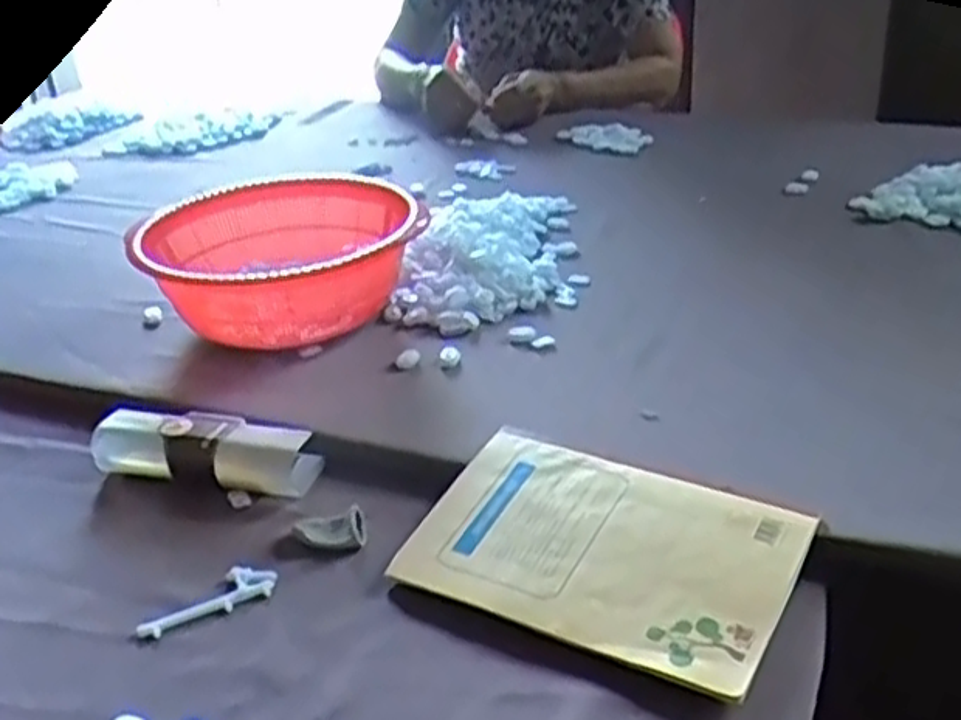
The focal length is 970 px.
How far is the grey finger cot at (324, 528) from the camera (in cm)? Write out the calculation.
Endpoints: (294, 535), (364, 516)
Real size ≈ 4.5 cm
Size in pixels = √((364 − 294)² + (535 − 516)²) = 73 px
Depth = focal length × real size ÷ size in pixels = 970 × 4.5 ÷ 73 = 59.8 cm
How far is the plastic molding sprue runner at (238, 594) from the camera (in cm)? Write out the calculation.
Endpoints: (135, 630), (276, 573)
Real size ≈ 8.7 cm
Size in pixels = √((276 − 135)² + (630 − 573)²) = 152 px
Depth = focal length × real size ÷ size in pixels = 970 × 8.7 ÷ 152 = 55.5 cm
